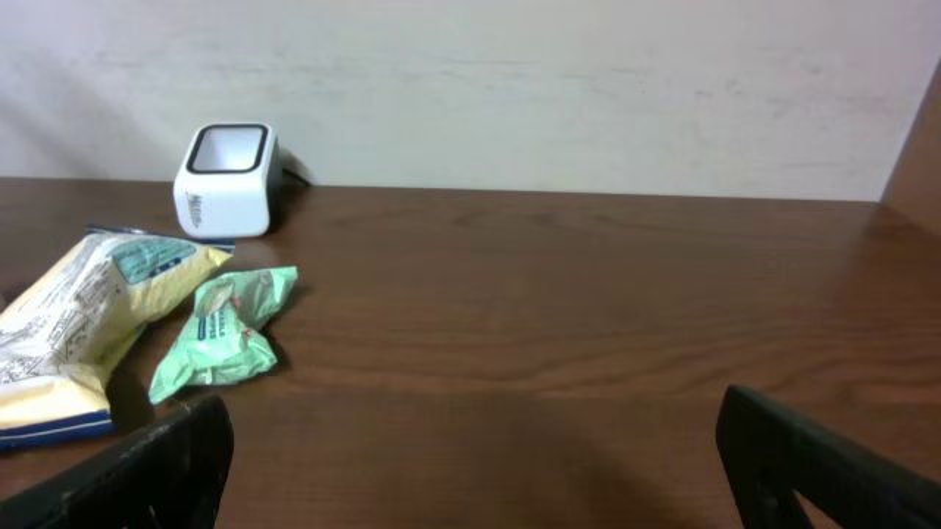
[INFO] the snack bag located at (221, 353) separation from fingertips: 10.2 inches
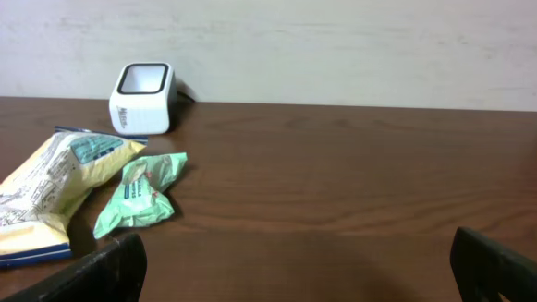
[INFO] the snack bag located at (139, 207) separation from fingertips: 10.3 inches
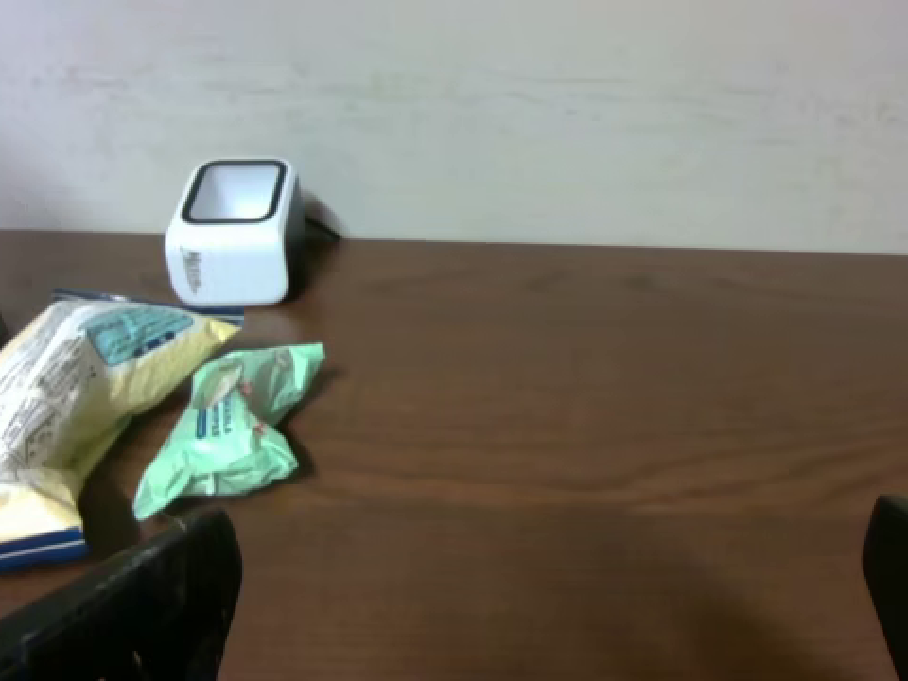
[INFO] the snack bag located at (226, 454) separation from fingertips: 10.2 inches
